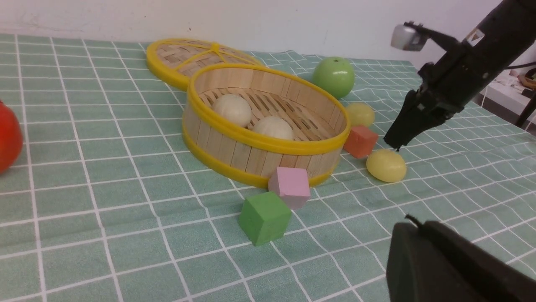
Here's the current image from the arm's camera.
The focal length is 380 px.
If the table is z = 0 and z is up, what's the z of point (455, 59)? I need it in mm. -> 180 mm
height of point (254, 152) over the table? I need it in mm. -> 44 mm
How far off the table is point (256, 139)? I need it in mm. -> 59 mm
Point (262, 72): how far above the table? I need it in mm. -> 58 mm
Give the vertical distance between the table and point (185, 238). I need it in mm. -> 0 mm
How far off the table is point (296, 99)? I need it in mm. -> 33 mm
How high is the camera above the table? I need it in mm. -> 261 mm
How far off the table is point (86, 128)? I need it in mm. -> 0 mm
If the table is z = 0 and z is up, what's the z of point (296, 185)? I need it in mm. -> 33 mm
